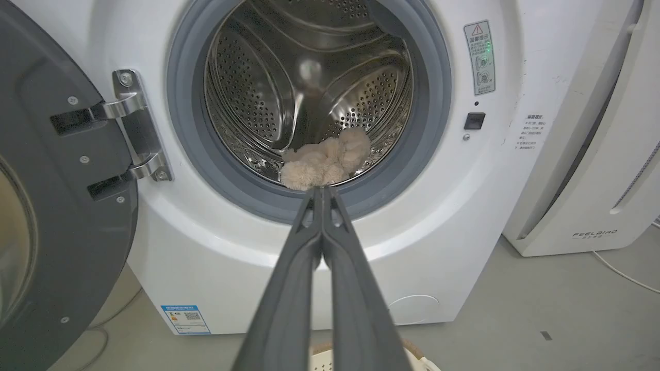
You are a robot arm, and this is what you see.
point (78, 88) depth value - 224 millimeters
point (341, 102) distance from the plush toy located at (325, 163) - 234 millimeters
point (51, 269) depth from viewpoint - 249 millimeters
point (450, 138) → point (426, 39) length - 131 millimeters
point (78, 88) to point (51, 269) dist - 189 millimeters
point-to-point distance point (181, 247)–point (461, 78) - 453 millimeters
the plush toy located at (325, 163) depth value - 508 millimeters
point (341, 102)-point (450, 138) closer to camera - point (450, 138)
